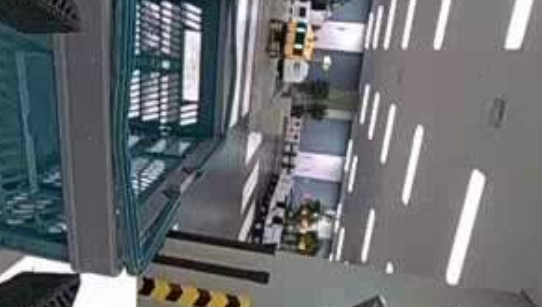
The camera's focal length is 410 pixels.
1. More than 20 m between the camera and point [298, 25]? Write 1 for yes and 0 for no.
0
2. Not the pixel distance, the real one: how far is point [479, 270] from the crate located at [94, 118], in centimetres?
419.1
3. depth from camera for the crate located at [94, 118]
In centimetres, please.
21.7
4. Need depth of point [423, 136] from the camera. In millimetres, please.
6139
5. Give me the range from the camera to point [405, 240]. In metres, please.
6.220
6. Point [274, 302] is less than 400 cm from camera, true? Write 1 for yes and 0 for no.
1
